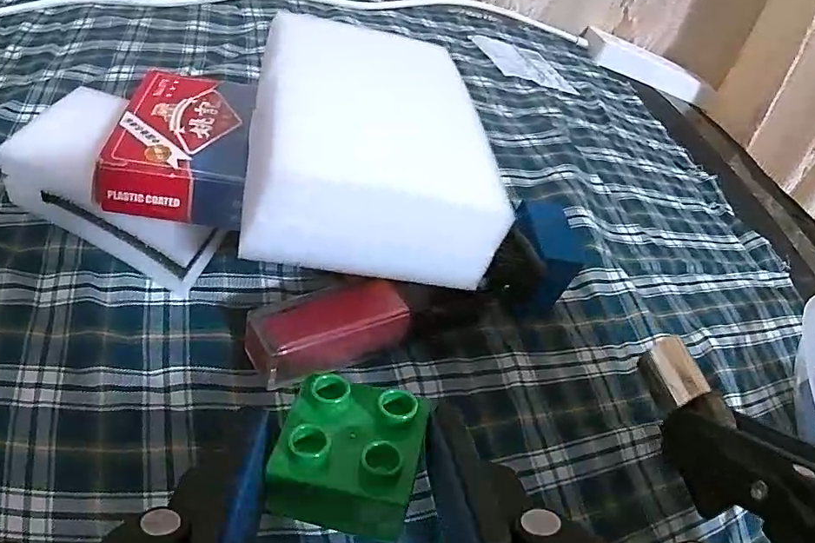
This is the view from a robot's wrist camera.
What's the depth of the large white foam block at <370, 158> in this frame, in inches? about 5 in
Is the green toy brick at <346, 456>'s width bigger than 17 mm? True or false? true
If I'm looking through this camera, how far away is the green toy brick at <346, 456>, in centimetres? about 11 cm
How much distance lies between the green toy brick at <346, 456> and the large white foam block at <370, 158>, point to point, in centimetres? about 6 cm
